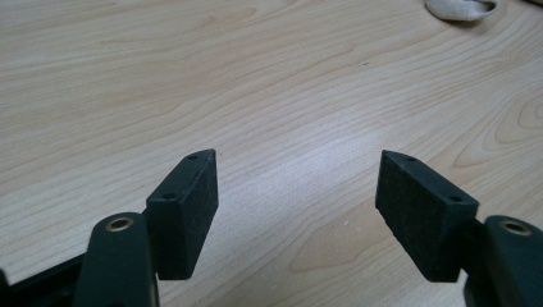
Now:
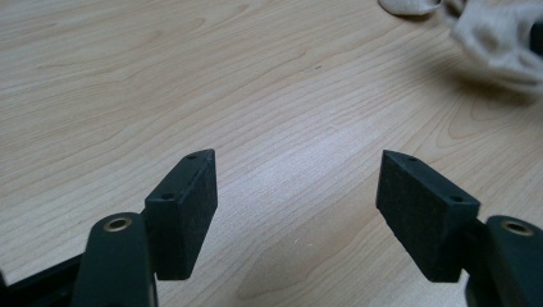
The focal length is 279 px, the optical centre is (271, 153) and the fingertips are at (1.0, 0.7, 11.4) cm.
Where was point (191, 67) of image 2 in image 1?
[243, 53]
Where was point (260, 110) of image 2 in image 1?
[310, 99]
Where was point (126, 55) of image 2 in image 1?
[181, 37]
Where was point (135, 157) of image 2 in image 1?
[191, 132]
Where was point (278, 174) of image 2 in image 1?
[328, 160]
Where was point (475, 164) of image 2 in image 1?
[522, 169]
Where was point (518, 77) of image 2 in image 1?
out of view
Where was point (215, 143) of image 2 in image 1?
[267, 126]
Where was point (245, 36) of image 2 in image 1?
[294, 28]
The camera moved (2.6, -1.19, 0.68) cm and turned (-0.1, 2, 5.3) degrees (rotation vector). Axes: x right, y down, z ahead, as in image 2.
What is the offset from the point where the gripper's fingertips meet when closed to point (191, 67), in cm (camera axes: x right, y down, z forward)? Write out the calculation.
Match in image 1: (243, 53)
Lens distortion: small
Without the rotation = (243, 53) rotated by (0.1, -2, -5.3) degrees = (224, 55)
Shift in x = 224 - 191 = 33 px
Pixels from centre = 224 - 271 = -47 px
Depth = (focal length × move right - pixels from centre × move ahead) / shift = (279 × 2.6 - (-47) × 0.68) / 33 = (725.4 - (-31.96)) / 33 = 757.36 / 33 = 23.0 cm
Right of the camera = (x - centre x) × depth / focal length = (191 - 271) × 23.0 / 279 = -6.6 cm
Down from the camera = (y - centre y) × depth / focal length = (67 - 153) × 23.0 / 279 = -7.1 cm
From the fingertips = (right, down, depth) - fingertips = (-6.6, -7.1, 23.0) - (1.0, 0.7, 11.4) = (-7.6, -7.8, 11.6) cm
If I closed now, would that point be between the fingertips? no
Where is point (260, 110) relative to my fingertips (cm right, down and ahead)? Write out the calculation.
Match in image 1: (310, 99)
Lens distortion: small
Without the rotation = (310, 99) rotated by (0.1, -2, -5.3) degrees = (295, 96)
Shift in x = 295 - 260 = 35 px
Pixels from centre = 295 - 271 = 24 px
Depth = (focal length × move right - pixels from centre × move ahead) / shift = (279 × 2.6 - 24 × 0.68) / 35 = (725.4 - 16.32) / 35 = 709.08 / 35 = 20.3 cm
Right of the camera = (x - centre x) × depth / focal length = (260 - 271) × 20.3 / 279 = -0.8 cm
Down from the camera = (y - centre y) × depth / focal length = (110 - 153) × 20.3 / 279 = -3.1 cm
From the fingertips = (right, down, depth) - fingertips = (-0.8, -3.1, 20.3) - (1.0, 0.7, 11.4) = (-1.8, -3.8, 8.9) cm
If I closed now, would that point be between the fingertips? no
